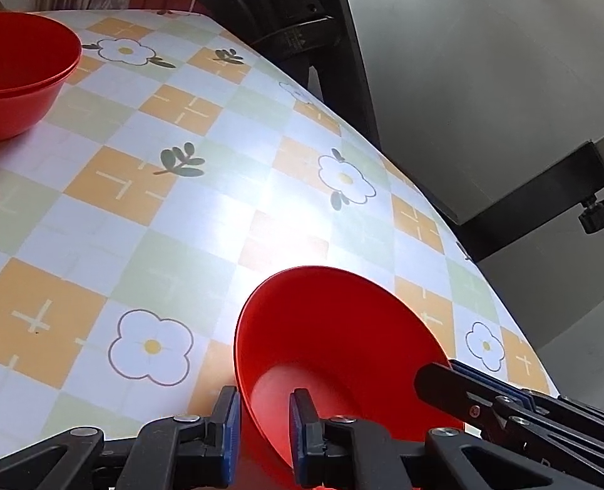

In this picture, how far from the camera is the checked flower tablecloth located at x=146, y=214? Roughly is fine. Approximately 10 inches.
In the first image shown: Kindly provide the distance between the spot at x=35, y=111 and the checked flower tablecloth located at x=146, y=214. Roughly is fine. Approximately 4 inches.
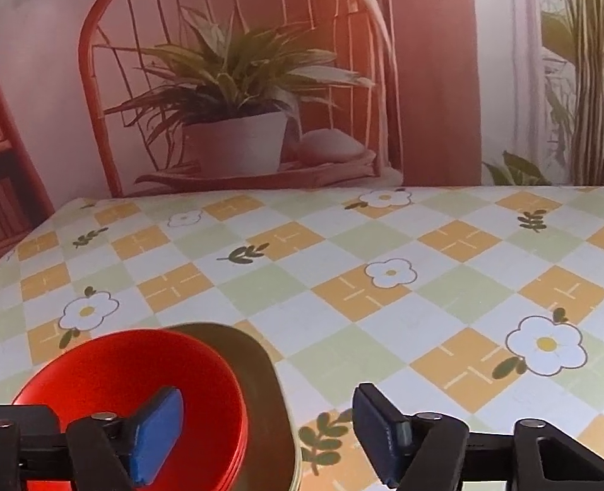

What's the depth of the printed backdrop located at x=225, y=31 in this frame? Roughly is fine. Approximately 22 inches.
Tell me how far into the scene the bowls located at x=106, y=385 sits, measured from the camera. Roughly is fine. Approximately 7 inches.
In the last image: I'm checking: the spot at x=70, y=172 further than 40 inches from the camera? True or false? False.
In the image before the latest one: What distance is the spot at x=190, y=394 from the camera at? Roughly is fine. Approximately 8 inches.
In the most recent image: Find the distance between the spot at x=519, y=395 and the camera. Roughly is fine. Approximately 10 inches.
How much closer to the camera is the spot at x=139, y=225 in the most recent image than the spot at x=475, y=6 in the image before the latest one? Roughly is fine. 10 inches.
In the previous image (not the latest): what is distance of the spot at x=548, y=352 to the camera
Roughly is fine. Approximately 36 inches.
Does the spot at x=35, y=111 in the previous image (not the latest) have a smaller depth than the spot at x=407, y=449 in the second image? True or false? False.
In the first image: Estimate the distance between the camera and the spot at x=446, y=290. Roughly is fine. Approximately 14 inches.
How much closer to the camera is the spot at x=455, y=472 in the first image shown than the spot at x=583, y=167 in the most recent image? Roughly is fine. 20 inches.
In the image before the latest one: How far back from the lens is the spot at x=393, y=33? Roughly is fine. Approximately 36 inches.
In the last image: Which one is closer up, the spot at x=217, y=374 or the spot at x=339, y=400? The spot at x=217, y=374.
